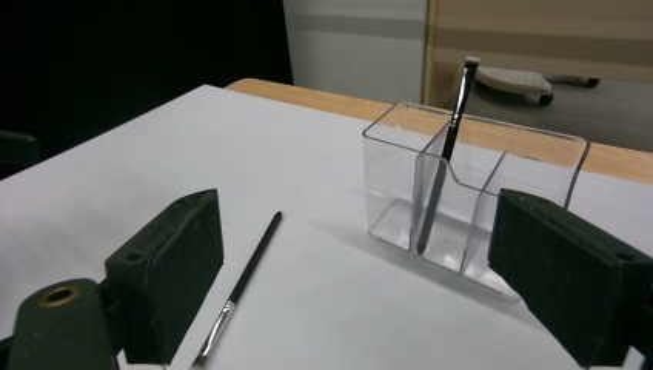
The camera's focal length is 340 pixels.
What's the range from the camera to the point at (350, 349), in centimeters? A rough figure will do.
It's roughly 22cm from the lens.
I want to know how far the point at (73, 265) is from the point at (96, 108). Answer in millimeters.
That's roughly 921mm.
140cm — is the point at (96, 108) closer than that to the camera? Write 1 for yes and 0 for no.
1
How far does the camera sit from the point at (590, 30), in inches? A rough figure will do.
Its depth is about 42in.
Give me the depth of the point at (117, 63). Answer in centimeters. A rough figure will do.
The point at (117, 63) sits about 104cm away.
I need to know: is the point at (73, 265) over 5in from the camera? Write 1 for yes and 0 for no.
1
